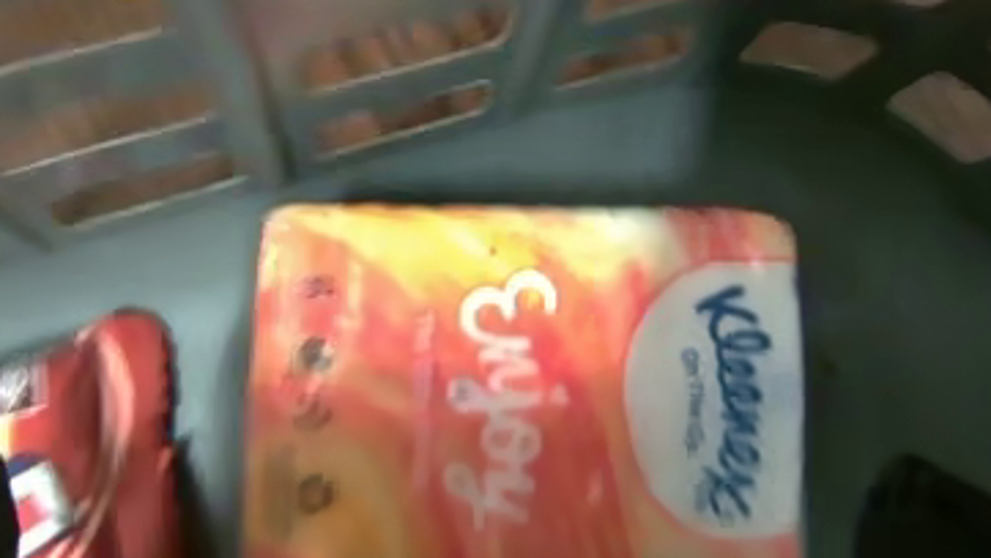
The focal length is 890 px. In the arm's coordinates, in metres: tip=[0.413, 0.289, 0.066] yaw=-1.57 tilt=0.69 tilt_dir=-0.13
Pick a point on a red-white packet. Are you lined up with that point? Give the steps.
Red-white packet: pixel (110, 482)
Spot straight below the gripper: (403, 482)
Gap right in the picture ≈ -0.041 m
Gap up in the picture ≈ -0.001 m
Picture right, in the arm's axes = (cos(yaw), sin(yaw)) = (cos(-1.57), sin(-1.57)) = (0.001, -1.000)
Picture up, in the arm's axes = (-sin(yaw), cos(yaw)) = (1.000, 0.001)
Move = gap right * picture right + gap up * picture up = -0.041 * (0.001, -1.000) + (-0.001) * (1.000, 0.001) = (-0.001, 0.041) m
Target = tip + move = (0.413, 0.289) + (-0.001, 0.041) = (0.412, 0.330) m
Length of the move = sqrt((-0.001)^2 + 0.041^2) = 0.041 m
Lined up (within 0.02 m)? 0.041 >= 0.02, so no
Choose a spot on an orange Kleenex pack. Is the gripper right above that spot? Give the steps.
Orange Kleenex pack: pixel (521, 414)
Spot straight below the gripper: (403, 482)
Gap right in the picture ≈ 0.016 m
Gap up in the picture ≈ 0.009 m
Picture right, in the arm's axes = (cos(yaw), sin(yaw)) = (cos(-1.57), sin(-1.57)) = (0.001, -1.000)
Picture up, in the arm's axes = (-sin(yaw), cos(yaw)) = (1.000, 0.001)
Move = gap right * picture right + gap up * picture up = 0.016 * (0.001, -1.000) + 0.009 * (1.000, 0.001) = (0.009, -0.016) m
Target = tip + move = (0.413, 0.289) + (0.009, -0.016) = (0.422, 0.273) m
Length of the move = sqrt(0.009^2 + (-0.016)^2) = 0.018 m
Lined up (within 0.02 m)? 0.018 < 0.02, so yes
